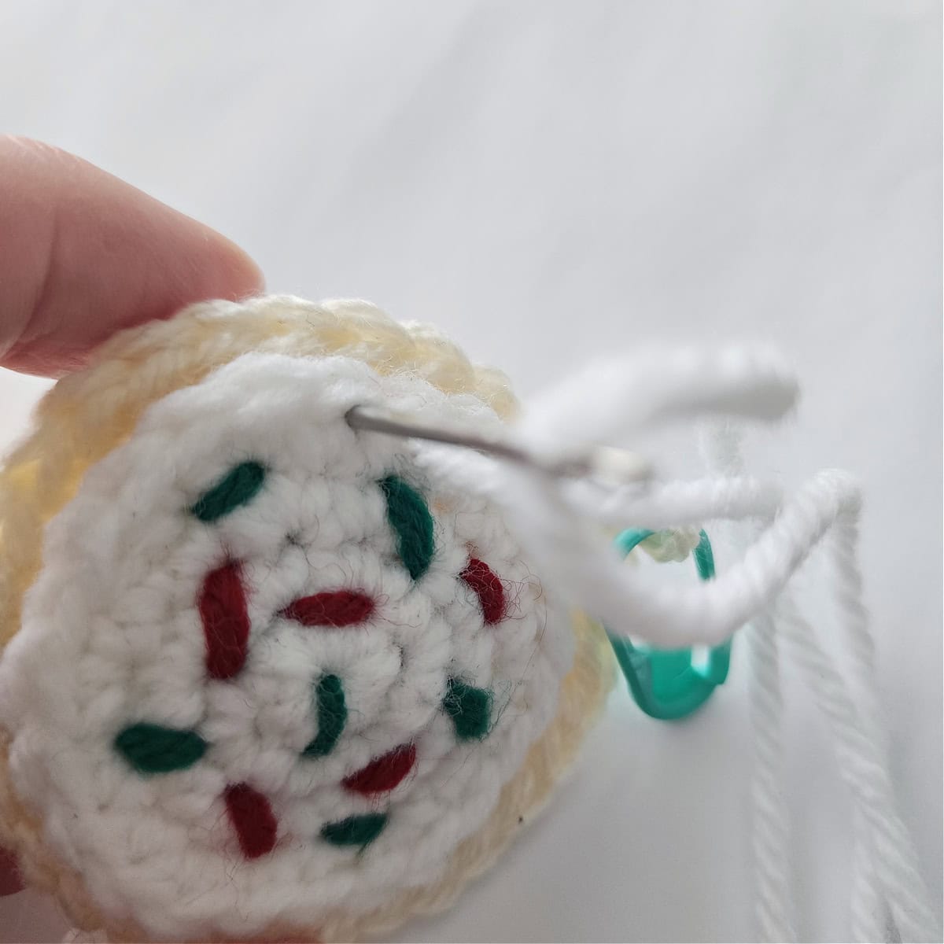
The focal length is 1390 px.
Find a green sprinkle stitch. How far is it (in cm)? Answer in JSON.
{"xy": [409, 524], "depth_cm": 12.2}
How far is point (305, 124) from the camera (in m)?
0.186
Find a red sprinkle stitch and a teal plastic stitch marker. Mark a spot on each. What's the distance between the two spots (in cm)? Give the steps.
Red sprinkle stitch: pixel (225, 621), depth ~ 11.7 cm
Teal plastic stitch marker: pixel (670, 667), depth ~ 14.2 cm
Difference in the image plane ~ 4.2 cm
Depth difference = 14.2 - 11.7 = 2.5 cm
Total distance = sqrt(difference in the image plane**2 + depth difference**2) = sqrt(4.2**2 + 2.5**2) = 4.9 cm
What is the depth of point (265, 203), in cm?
18.3
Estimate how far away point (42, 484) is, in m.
0.121
